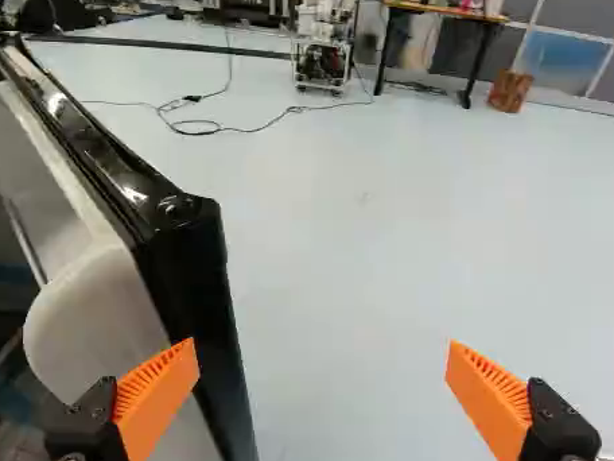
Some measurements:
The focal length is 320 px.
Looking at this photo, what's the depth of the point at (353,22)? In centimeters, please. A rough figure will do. 337 centimeters
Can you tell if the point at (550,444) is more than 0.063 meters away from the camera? yes
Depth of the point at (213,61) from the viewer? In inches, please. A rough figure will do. 162 inches
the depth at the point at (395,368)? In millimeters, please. 941 millimeters
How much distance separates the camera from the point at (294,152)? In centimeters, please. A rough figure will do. 223 centimeters
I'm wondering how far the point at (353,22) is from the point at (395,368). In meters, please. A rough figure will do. 3.42 meters
